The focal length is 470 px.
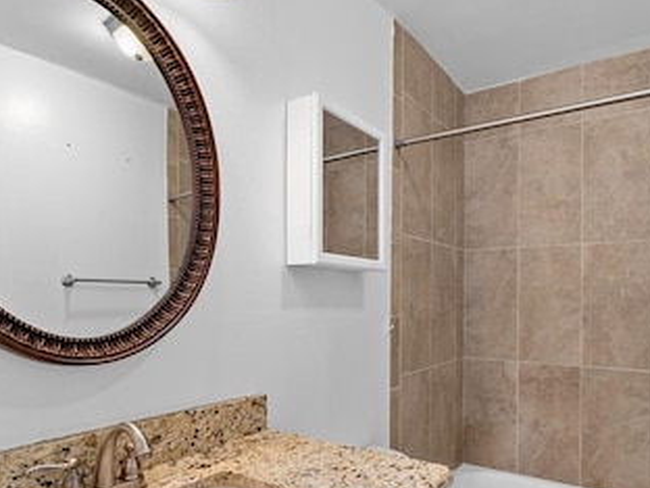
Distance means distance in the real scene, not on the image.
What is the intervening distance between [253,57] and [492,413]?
74.6 inches

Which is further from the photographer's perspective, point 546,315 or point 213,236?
point 546,315

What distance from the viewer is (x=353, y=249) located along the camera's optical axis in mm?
1478

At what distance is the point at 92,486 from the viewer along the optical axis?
2.68ft

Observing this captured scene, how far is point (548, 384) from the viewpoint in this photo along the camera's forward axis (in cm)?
209

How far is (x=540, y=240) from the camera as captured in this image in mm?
2213

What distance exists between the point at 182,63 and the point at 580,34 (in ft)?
5.65

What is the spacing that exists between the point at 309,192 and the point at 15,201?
682 mm

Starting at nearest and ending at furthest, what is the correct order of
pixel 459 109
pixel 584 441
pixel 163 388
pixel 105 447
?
pixel 105 447 < pixel 163 388 < pixel 584 441 < pixel 459 109

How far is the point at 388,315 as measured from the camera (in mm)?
1764

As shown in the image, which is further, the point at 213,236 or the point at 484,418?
the point at 484,418

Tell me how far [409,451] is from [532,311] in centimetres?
92

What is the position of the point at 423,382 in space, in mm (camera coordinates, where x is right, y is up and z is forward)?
(445, -622, 1966)

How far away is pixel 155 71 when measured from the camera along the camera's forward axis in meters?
1.10

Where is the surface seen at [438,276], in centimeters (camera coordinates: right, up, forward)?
(54, -17, 217)

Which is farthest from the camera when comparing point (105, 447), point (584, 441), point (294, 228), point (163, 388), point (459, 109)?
point (459, 109)

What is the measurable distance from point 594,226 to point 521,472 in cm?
122

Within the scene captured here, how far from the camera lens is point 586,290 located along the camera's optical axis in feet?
6.73

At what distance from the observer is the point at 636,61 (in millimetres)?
2113

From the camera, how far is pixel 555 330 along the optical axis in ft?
6.91

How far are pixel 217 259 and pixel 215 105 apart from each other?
1.20ft

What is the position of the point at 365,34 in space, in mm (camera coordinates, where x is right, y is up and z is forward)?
(163, 718, 1832)
